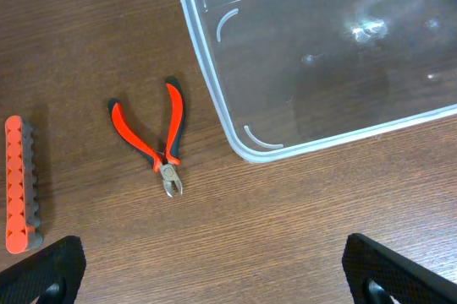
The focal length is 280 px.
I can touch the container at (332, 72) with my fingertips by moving 4 inches to the right, 1 inch up and 8 inches forward.
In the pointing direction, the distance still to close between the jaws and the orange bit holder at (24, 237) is 4 inches.
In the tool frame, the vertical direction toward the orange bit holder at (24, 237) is down.
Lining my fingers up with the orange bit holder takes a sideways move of 6 inches to the left.
